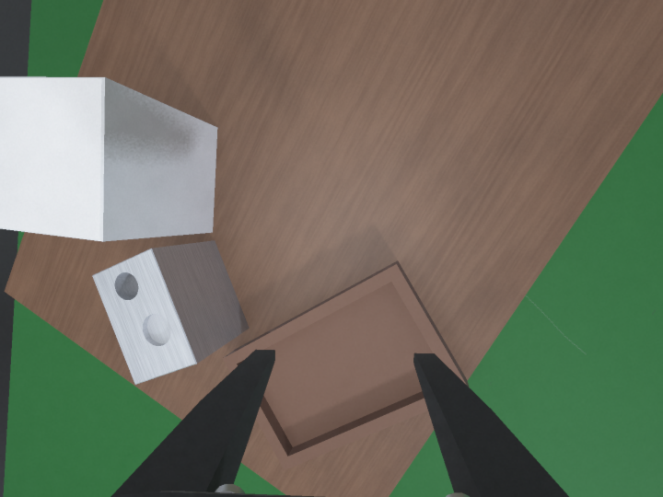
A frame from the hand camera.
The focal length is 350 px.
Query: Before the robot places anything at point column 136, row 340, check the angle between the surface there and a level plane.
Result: approx. 0°
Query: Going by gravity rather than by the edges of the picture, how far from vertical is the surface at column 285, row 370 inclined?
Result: approx. 90°
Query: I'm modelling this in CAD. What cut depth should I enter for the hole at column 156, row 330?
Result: approx. 3 mm
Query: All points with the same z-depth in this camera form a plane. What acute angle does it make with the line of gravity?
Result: approx. 76°
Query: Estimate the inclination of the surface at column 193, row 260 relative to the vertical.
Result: approx. 0°
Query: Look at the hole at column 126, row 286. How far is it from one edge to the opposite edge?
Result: approx. 14 mm
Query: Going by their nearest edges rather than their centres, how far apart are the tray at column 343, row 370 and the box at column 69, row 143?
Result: approx. 74 mm
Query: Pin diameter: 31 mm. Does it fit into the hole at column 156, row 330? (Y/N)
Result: N
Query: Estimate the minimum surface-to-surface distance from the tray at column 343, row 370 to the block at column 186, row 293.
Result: approx. 8 mm
